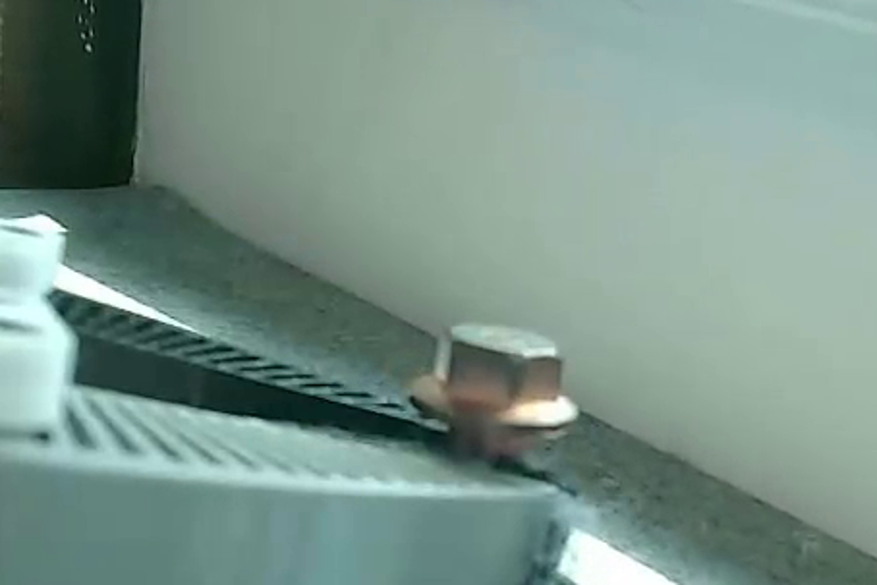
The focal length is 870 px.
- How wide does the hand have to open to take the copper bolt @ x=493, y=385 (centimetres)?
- I'd estimate 1.8 cm.
